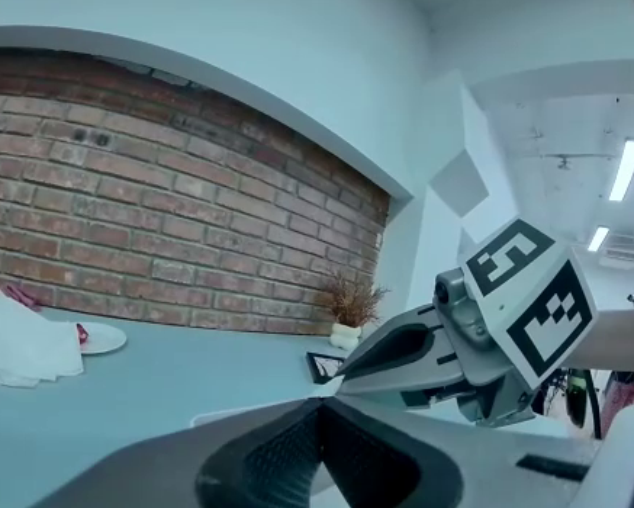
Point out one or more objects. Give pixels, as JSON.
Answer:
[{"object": "brick wall", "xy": [112, 212]}]

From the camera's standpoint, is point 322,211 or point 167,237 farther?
point 322,211

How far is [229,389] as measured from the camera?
300 mm

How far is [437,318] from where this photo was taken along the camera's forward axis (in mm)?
163

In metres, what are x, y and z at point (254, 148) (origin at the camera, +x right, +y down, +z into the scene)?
(-0.193, -0.334, 0.661)

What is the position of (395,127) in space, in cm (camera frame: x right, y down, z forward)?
(32.1, -54.0, 85.2)

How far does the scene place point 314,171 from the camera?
0.790m

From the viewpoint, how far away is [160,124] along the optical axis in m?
0.499

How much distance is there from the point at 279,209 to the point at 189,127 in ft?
1.200

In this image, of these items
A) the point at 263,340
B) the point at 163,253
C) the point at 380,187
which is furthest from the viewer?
the point at 380,187

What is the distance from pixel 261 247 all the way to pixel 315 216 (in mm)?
233

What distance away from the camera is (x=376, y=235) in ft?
3.255

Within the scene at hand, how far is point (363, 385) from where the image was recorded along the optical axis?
0.142 metres

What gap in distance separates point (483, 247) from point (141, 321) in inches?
27.38

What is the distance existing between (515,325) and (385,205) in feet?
3.278

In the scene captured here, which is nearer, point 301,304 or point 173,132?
point 173,132

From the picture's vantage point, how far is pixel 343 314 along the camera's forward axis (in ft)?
2.272

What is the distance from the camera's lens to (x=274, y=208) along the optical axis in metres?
0.705
